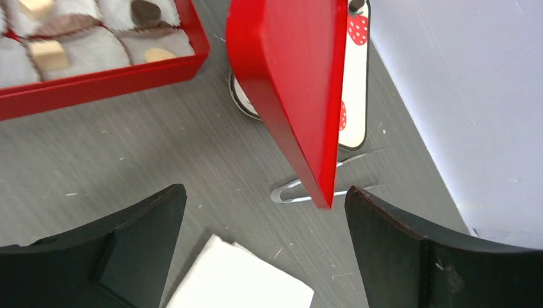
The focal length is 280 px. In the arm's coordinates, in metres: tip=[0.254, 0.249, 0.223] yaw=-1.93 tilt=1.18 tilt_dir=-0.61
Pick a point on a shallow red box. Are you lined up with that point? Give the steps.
Shallow red box: pixel (42, 96)
Where the gripper would land if it went straight down: (171, 209)
Gap right in the picture: about -0.128 m
Gap up in the picture: about 0.092 m
Picture right, in the arm's axes = (cos(yaw), sin(yaw)) = (cos(-1.93), sin(-1.93)) = (-0.352, -0.936)
Picture up, in the arm's axes = (-sin(yaw), cos(yaw)) = (0.936, -0.352)
Move = gap right * picture right + gap up * picture up = -0.128 * (-0.352, -0.936) + 0.092 * (0.936, -0.352) = (0.131, 0.087) m
Goal = tip + move = (0.254, 0.249) + (0.131, 0.087) = (0.385, 0.336) m
Distance to move = sqrt(0.131^2 + 0.087^2) = 0.157 m
Lined up (within 0.02 m)? 0.157 >= 0.02, so no
